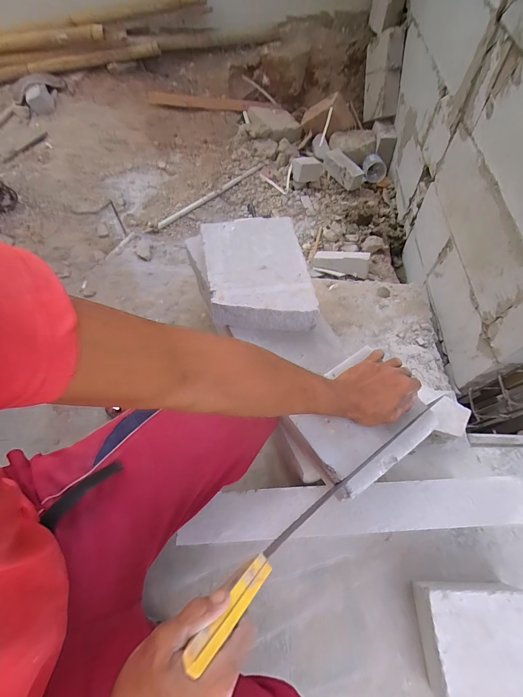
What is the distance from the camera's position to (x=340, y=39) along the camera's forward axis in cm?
140.1

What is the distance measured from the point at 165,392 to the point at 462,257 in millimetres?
957

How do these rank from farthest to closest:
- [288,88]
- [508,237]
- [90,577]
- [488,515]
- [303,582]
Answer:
[288,88], [508,237], [303,582], [488,515], [90,577]

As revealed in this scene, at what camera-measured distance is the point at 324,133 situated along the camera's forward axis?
4.427 ft

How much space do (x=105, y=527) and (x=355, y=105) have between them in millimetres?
1826

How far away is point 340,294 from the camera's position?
3.262 ft

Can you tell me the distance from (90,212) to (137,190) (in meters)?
0.19

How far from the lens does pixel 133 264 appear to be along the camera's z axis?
982 mm

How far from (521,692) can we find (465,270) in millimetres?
886

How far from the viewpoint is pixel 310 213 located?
127.5 centimetres

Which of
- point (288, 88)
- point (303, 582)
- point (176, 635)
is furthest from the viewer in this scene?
point (288, 88)

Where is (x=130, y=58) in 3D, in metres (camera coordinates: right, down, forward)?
(-0.454, -1.005, 1.065)

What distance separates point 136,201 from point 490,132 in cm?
106.2

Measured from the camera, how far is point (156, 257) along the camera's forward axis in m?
1.02

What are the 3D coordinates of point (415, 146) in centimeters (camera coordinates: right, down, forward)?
(59.8, -78.6, 119.5)

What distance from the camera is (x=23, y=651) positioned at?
0.23 meters

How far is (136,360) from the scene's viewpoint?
234mm

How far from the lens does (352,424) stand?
1.546ft

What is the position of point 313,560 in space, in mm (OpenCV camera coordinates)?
(107, 440, 637)

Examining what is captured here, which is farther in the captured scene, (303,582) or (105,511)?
(303,582)

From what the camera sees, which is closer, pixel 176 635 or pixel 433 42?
pixel 176 635

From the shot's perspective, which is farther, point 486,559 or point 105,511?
point 486,559

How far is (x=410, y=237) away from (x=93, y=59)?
4.148 feet
